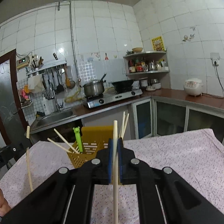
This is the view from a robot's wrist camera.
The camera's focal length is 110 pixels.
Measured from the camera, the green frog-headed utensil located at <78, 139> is 32.1 cm away.
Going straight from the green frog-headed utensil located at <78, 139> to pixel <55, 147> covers 29.5 cm.
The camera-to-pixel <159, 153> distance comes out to 35.7 cm.
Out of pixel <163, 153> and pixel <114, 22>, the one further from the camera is pixel <114, 22>.
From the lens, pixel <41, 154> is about 44.3 cm away.
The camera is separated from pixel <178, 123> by 107.0 cm.
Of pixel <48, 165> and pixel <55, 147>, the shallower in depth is pixel <48, 165>.
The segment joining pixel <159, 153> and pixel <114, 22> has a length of 210.9 cm.
